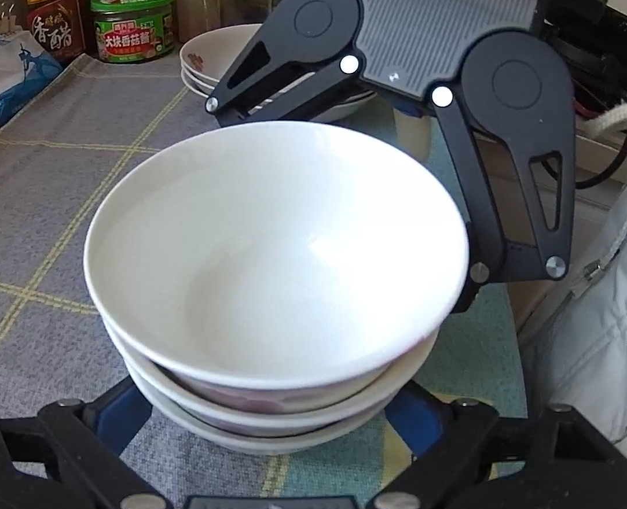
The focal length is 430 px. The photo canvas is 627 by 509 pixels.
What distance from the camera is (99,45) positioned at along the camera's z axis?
1.413 feet

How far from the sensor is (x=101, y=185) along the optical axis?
271mm

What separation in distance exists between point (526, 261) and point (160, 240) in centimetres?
12.5

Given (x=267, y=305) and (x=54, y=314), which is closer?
(x=267, y=305)

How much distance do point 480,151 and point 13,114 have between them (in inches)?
16.47

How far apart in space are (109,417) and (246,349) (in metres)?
0.05

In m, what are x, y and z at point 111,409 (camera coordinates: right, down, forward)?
(-0.055, 0.042, 0.104)

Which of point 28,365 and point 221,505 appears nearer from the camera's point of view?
point 221,505

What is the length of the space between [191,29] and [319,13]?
0.41 metres

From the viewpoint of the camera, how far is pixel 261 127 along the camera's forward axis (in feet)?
0.51

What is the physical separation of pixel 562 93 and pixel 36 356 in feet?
0.81

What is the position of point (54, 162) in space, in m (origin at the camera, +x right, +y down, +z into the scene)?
(-0.199, -0.074, 0.289)

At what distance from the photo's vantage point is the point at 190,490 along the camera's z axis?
143 mm

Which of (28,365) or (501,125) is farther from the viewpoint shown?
(28,365)

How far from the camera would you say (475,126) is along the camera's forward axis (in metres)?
0.14

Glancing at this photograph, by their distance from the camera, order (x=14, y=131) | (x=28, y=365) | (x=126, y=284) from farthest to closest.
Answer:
(x=14, y=131) > (x=28, y=365) > (x=126, y=284)

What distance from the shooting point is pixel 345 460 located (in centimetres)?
16.1

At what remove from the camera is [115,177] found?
0.28 m

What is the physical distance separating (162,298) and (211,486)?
0.08 m

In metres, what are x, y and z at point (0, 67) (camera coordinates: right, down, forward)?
(-0.306, -0.195, 0.321)

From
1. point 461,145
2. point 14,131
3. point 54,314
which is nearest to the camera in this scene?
point 461,145

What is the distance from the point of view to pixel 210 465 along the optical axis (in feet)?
0.50

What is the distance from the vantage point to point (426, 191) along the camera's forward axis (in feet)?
0.44
